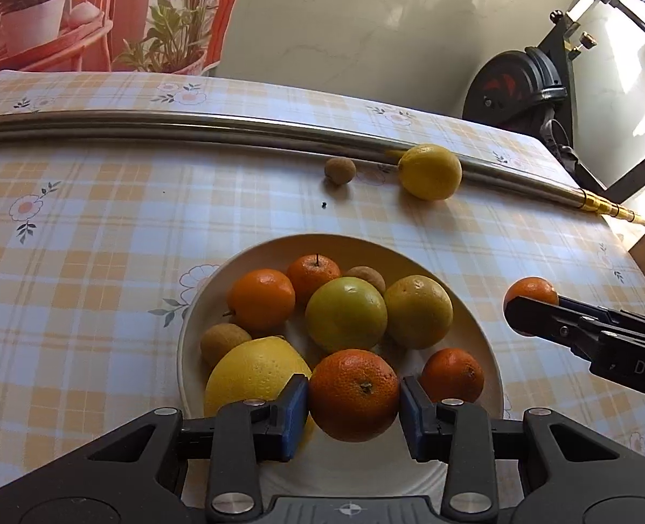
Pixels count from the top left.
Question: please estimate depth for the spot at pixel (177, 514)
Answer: 53 mm

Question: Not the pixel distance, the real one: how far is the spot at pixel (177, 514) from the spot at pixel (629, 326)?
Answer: 264 mm

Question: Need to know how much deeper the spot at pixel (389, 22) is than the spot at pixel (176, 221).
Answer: 997 mm

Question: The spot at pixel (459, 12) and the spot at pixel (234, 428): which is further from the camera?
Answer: The spot at pixel (459, 12)

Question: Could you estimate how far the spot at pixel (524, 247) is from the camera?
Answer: 392 mm

